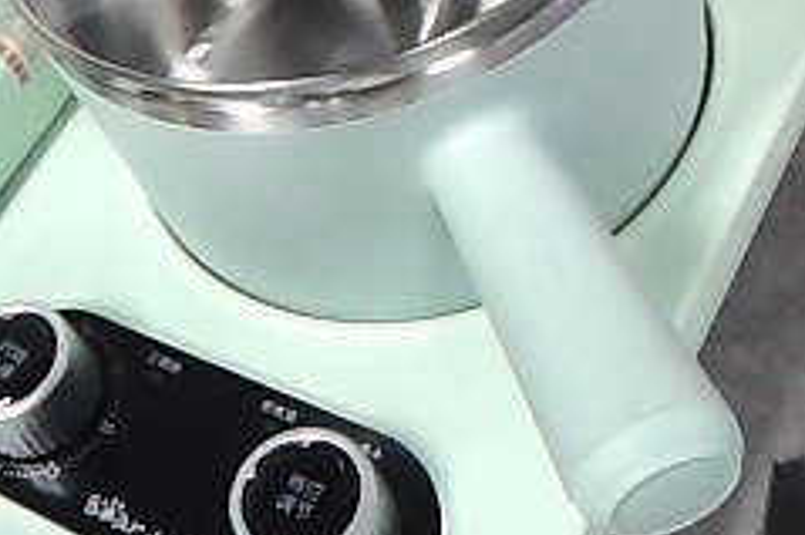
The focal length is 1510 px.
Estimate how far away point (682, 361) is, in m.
0.26
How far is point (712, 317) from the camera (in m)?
0.36
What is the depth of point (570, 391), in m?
0.26
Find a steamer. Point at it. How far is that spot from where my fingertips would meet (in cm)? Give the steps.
Where the fingertips would meet: at (251, 518), depth ≈ 12.3 cm
Steamer: at (483, 163), depth ≈ 29.8 cm
Ahead = object depth − fingertip depth = 29.8 − 12.3 = 17.5 cm
Right of the fingertips ≈ 4.7 cm
Down from the fingertips ≈ -2.8 cm
Total distance = √(ahead² + right² + down²) = √(17.5² + 4.7² + (-2.8)²) = 18.3 cm
